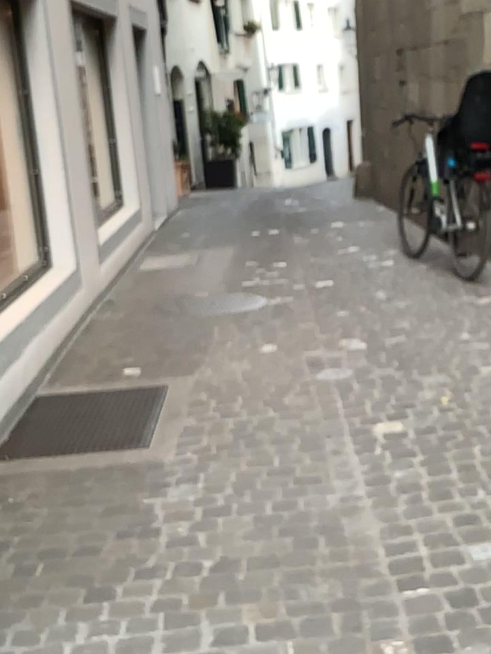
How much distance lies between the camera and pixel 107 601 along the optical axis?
323 centimetres

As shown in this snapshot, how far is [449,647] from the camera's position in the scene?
279 cm

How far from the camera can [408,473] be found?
395 cm

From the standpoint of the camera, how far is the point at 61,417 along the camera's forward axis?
5015 mm

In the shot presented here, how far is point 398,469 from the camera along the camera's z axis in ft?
13.2

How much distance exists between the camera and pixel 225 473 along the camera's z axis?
4.16 m

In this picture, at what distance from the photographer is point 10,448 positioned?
185 inches
